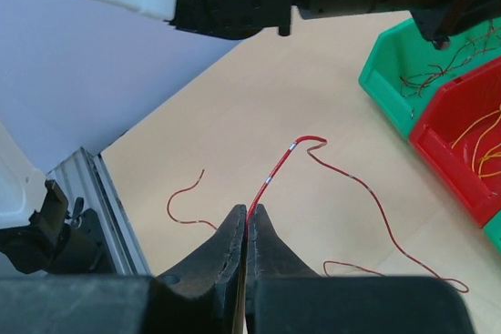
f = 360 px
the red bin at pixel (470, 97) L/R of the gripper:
right
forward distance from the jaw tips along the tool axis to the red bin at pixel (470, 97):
18.7 cm
